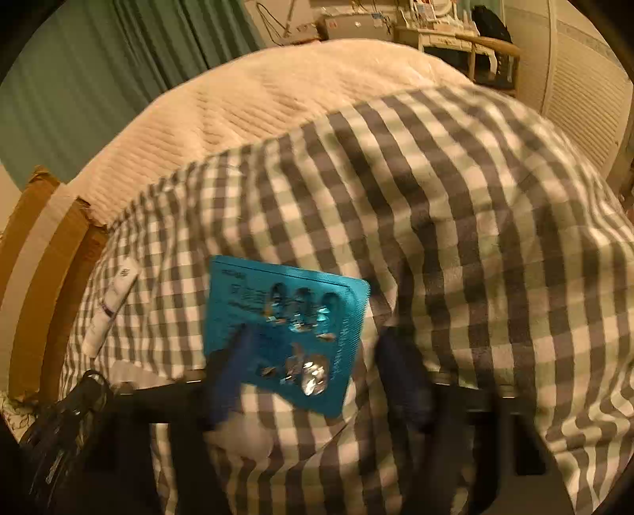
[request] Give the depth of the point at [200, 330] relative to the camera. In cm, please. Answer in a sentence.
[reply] Relative to the camera, the point at [200, 330] sits at a depth of 13.5 cm.
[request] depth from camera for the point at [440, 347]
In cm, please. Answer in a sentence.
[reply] Seen from the camera, the point at [440, 347] lies at a depth of 7.7 cm.
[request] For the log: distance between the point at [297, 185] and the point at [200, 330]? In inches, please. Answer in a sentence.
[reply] In the real scene, the point at [297, 185] and the point at [200, 330] are separated by 4.1 in, point to point.
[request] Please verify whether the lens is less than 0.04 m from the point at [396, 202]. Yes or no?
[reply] No
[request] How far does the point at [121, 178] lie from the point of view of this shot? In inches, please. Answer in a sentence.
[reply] Measured from the camera, the point at [121, 178] is 9.0 in away.
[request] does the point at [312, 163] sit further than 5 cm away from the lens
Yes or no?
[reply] Yes
